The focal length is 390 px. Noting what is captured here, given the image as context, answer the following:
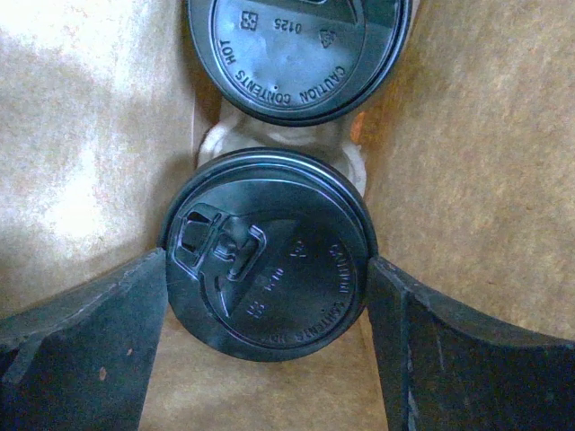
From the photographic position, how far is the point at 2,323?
80 millimetres

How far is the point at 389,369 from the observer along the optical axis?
0.112 metres

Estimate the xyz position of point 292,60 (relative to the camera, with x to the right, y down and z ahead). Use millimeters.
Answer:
(2, -54, 134)

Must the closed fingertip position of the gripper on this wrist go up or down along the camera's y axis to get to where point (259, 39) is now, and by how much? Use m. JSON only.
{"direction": "up", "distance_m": 0.079}

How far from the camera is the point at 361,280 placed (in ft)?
0.450

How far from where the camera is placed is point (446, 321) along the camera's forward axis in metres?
0.080

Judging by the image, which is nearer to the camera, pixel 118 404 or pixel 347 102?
pixel 118 404

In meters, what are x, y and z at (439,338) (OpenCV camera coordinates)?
(0.030, 0.024, 0.077)

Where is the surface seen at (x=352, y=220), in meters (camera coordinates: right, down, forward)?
(0.022, 0.002, 0.133)

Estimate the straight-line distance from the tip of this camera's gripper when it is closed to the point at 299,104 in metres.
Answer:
0.059

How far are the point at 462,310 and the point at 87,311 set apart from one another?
8.6 cm

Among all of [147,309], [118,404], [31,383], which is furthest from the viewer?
[147,309]

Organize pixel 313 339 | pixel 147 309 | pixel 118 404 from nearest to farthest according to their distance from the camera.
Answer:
pixel 118 404, pixel 147 309, pixel 313 339

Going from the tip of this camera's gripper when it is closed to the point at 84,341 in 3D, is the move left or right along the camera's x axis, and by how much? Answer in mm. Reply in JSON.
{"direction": "left", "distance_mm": 37}

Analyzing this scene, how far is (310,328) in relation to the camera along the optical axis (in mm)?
144

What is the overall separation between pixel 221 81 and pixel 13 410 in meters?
0.112

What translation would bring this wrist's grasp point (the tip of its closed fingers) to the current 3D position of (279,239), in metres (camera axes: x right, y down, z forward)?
(0.005, -0.009, -0.014)

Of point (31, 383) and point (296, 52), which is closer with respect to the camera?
point (31, 383)

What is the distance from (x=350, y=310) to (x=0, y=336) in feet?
0.341

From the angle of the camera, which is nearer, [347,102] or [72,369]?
[72,369]

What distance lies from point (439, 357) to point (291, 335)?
0.250 feet

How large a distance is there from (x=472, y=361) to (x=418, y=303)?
3.0 cm

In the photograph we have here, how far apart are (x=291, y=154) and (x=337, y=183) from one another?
0.060ft

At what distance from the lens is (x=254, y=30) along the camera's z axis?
13.3 centimetres

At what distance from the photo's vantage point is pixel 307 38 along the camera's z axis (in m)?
0.132

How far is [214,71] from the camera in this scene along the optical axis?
13.7 centimetres

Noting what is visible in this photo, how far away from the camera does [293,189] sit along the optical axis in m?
0.130
